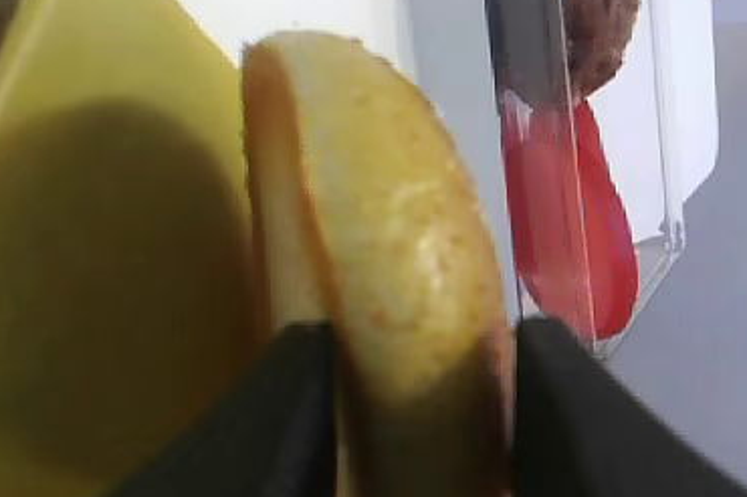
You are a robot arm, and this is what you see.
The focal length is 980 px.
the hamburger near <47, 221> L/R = left
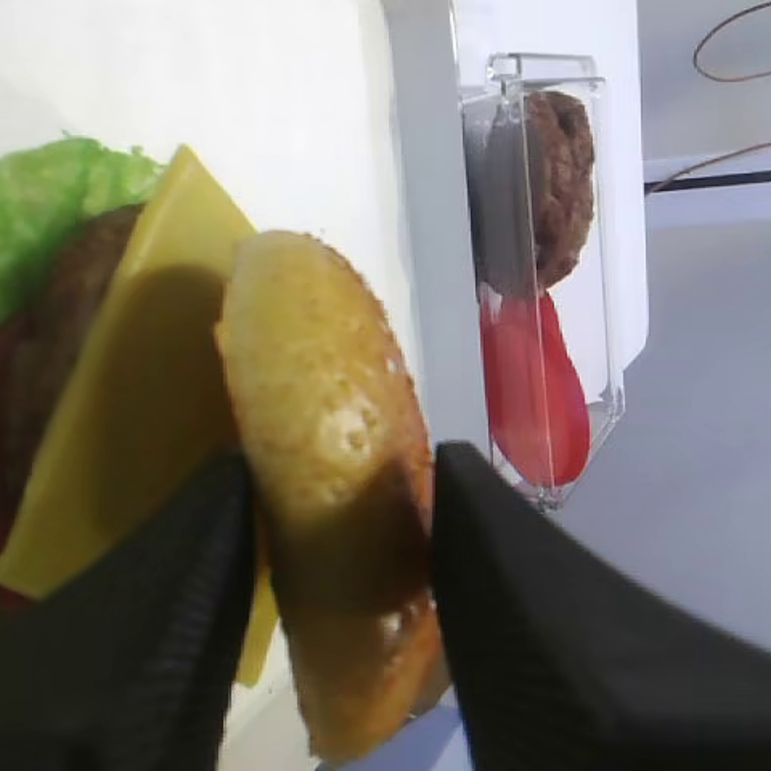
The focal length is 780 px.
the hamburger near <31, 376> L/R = left
